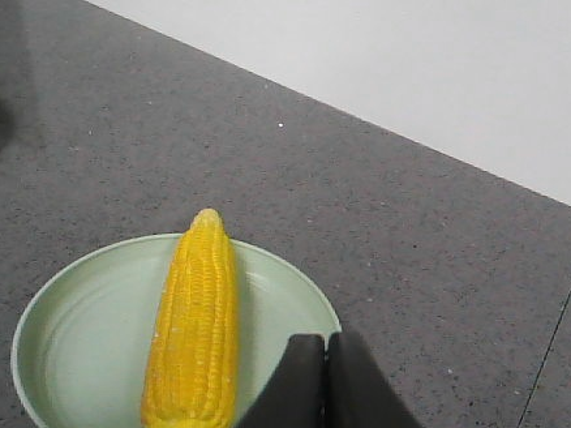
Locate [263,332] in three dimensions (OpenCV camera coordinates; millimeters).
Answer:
(-14, 79, 438)

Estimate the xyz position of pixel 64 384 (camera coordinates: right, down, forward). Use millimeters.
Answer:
(-127, 98, 385)

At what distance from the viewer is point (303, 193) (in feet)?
1.960

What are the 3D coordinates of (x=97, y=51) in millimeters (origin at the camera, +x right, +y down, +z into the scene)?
(-217, -189, 772)

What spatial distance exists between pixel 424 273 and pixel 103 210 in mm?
266

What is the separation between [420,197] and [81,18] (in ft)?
1.648

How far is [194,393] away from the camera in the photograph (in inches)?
13.57

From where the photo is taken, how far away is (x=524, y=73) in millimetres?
617

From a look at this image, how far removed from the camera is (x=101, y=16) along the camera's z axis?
2.825 ft

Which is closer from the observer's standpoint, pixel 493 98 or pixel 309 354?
pixel 309 354

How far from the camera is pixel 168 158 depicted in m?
0.611

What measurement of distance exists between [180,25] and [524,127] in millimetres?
441

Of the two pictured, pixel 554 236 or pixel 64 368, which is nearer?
pixel 64 368

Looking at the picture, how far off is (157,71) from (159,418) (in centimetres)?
49.9

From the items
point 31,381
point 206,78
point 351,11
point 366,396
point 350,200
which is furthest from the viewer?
point 206,78

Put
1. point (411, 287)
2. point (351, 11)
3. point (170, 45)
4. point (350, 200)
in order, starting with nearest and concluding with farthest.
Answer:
1. point (411, 287)
2. point (350, 200)
3. point (351, 11)
4. point (170, 45)

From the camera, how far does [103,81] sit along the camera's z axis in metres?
0.715

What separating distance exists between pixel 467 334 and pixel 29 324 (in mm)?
299

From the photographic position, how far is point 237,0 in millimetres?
763

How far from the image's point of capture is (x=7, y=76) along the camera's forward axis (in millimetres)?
690

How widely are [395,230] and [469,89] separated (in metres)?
0.188

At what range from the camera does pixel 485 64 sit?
63.4cm

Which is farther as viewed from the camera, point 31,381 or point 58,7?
point 58,7
